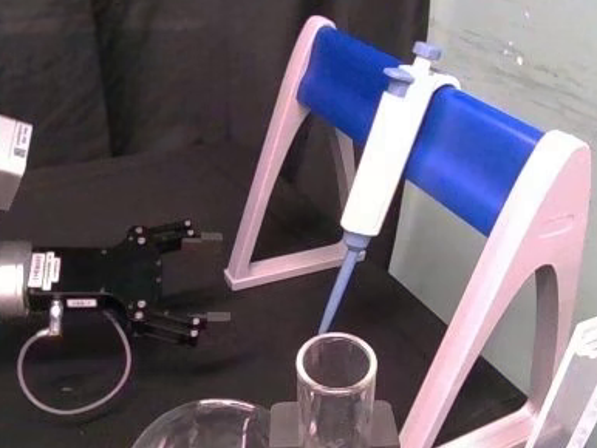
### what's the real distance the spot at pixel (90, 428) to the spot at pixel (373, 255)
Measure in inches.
About 28.0 in.

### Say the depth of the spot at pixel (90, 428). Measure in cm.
I'd say 47.2 cm.

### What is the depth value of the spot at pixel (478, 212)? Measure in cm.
37.9 cm or so.

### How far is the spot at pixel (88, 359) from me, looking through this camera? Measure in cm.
Its depth is about 53.2 cm.

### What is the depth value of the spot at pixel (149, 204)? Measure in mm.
775 mm from the camera.

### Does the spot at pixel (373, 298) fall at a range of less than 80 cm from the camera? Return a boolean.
true

